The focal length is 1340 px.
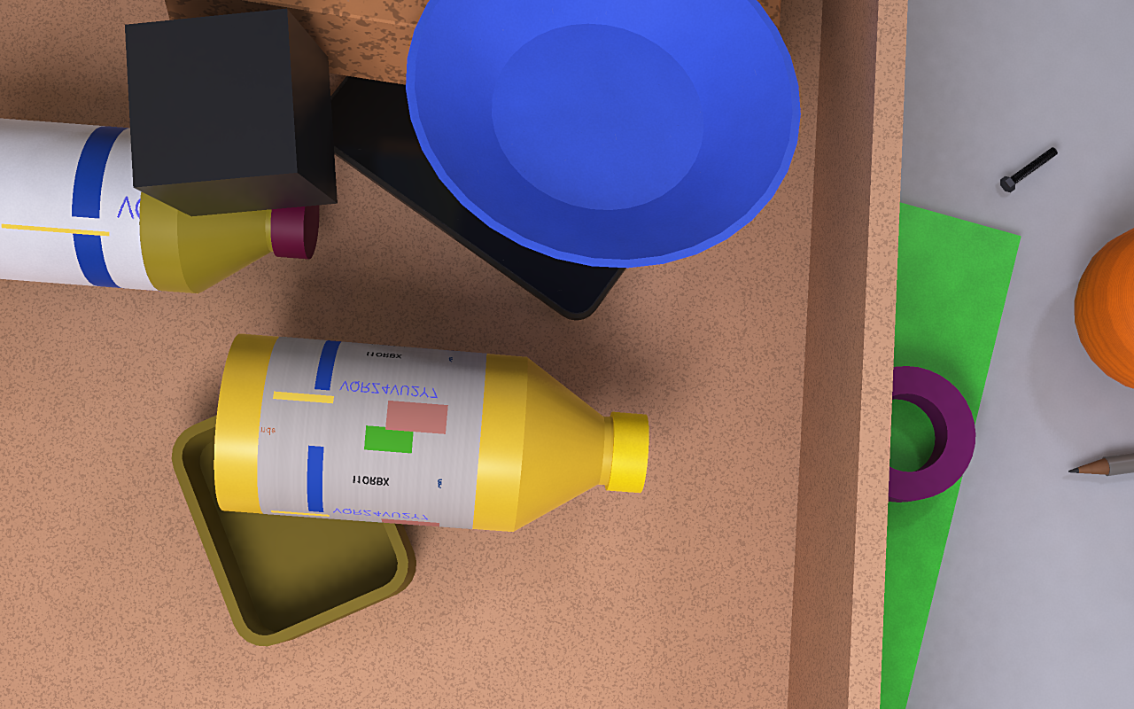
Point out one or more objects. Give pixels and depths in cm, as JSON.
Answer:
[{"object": "bottle", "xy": [116, 225], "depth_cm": 51.1}]

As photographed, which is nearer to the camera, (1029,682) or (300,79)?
(300,79)

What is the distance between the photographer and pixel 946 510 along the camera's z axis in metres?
0.558

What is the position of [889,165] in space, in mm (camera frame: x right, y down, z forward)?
(110, -65, 457)

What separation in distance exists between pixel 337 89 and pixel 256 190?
11.5 centimetres

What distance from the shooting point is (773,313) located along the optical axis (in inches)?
22.37

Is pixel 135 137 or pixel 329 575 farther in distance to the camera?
pixel 329 575

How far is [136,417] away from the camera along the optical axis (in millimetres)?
562

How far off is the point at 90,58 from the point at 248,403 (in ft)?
0.696

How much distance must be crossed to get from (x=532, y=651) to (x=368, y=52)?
248 mm

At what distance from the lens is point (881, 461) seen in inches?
17.38

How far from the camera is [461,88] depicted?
0.475 m

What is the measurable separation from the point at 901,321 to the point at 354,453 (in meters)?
0.244

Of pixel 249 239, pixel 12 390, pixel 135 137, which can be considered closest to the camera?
pixel 135 137

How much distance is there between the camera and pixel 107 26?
589mm

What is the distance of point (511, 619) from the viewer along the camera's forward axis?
1.799 feet

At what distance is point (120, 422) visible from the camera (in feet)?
1.842

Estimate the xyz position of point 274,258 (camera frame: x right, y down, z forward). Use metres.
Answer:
(-0.125, -0.041, 0.572)
